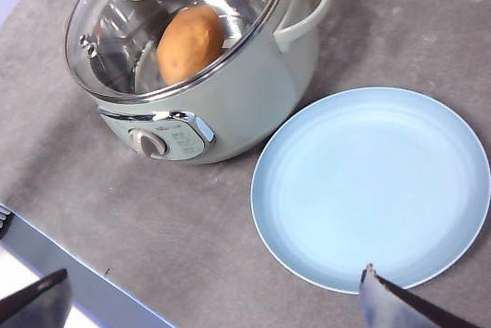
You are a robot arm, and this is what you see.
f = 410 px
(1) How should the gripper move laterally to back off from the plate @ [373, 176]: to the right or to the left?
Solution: left
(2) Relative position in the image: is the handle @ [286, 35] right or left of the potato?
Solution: right
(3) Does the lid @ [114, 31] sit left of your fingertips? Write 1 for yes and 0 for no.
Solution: 1
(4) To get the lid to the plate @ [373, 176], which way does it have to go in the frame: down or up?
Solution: down
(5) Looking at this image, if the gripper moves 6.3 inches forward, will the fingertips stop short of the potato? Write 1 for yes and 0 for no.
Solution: 1
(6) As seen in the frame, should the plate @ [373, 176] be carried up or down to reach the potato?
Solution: up
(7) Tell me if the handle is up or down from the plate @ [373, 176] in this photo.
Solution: up
